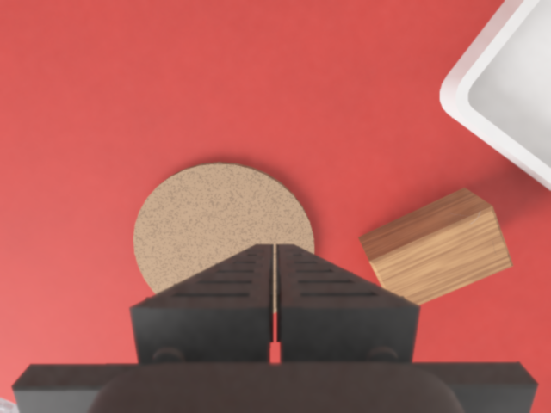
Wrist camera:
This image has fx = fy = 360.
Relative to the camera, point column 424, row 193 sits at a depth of 19.6 centimetres.
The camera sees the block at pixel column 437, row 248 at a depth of 17.4 centimetres.
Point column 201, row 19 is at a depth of 16.6 centimetres.
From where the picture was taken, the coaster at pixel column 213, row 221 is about 19.8 centimetres away.
